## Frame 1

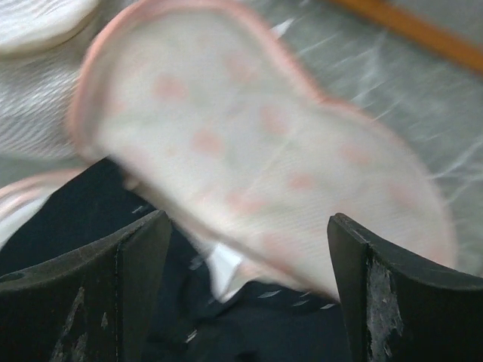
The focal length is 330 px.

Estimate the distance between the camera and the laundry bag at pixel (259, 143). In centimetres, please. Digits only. 25.6
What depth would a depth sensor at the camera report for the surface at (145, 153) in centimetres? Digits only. 22.8
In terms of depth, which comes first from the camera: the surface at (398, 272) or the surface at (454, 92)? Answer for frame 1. surface at (398, 272)
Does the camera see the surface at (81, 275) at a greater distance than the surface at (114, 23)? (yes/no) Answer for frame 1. No.
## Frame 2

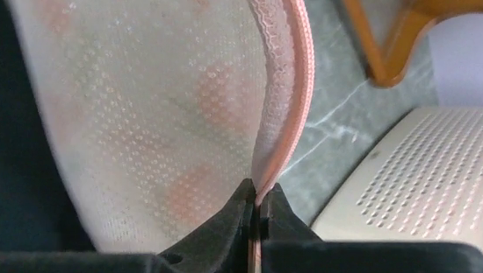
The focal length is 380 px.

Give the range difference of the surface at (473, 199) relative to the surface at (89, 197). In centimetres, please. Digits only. 11.4
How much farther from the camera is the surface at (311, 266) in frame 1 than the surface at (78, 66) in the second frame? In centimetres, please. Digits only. 6.4
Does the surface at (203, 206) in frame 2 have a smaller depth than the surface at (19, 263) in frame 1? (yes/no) Yes.
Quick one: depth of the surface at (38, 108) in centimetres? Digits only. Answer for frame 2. 18.1
